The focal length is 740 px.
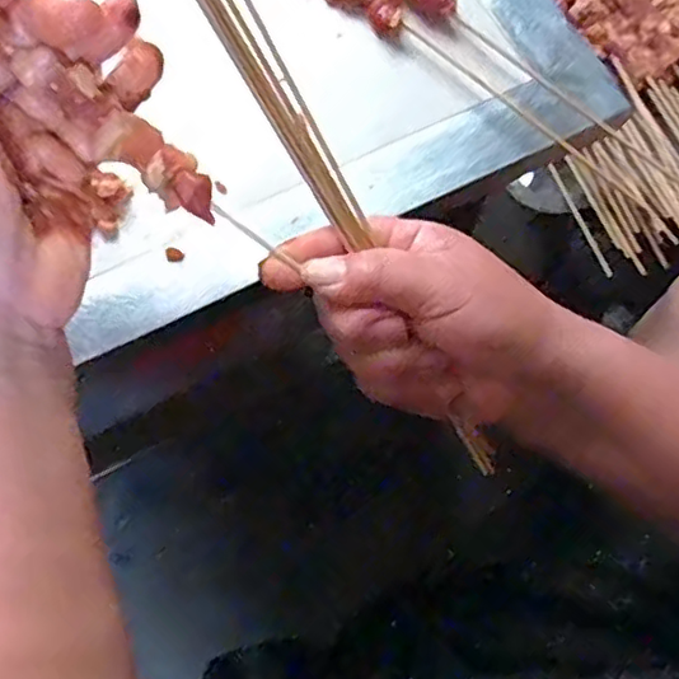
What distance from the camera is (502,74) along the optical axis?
384 millimetres

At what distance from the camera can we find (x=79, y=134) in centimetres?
27.4

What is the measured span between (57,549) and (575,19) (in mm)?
564

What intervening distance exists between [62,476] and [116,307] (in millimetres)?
114

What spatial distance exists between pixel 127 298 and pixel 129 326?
0.046ft

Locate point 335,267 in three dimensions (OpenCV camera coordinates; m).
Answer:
(-0.002, -0.030, 0.303)

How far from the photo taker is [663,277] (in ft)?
1.724

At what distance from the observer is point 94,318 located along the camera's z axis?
13.61 inches

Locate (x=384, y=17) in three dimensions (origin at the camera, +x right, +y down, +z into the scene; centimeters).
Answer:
(2.4, -17.3, 38.8)

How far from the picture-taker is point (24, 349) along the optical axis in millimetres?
246

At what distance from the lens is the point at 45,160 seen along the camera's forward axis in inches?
10.55

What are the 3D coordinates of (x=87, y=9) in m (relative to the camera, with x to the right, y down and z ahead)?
(-0.086, -0.113, 0.247)

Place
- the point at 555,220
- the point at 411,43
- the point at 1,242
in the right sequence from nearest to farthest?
the point at 1,242 → the point at 411,43 → the point at 555,220

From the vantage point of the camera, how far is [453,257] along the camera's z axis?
0.308 metres

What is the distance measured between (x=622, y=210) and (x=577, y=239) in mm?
37

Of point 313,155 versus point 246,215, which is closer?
point 313,155

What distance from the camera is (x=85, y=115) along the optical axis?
0.869 ft

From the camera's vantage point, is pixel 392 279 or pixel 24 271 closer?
pixel 24 271

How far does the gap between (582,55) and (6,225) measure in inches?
12.13

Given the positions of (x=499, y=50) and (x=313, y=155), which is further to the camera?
(x=499, y=50)

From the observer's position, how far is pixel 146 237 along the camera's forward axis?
35.7 centimetres

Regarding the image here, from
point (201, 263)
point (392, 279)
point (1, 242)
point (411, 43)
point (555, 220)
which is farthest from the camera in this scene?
point (555, 220)

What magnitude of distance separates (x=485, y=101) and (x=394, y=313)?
148 millimetres
